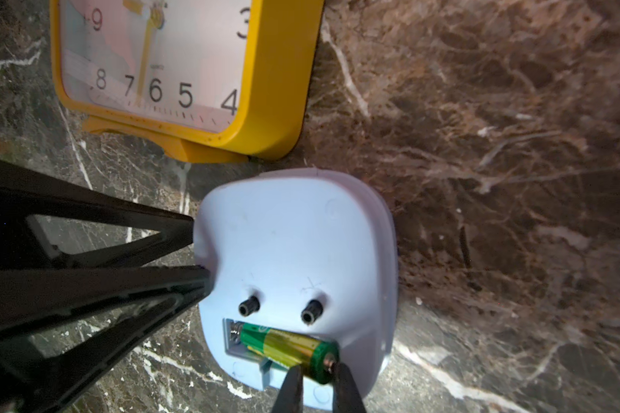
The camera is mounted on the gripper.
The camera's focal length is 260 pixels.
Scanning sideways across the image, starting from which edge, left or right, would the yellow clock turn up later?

Right.

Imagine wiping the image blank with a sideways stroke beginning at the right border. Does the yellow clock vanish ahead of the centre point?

No.

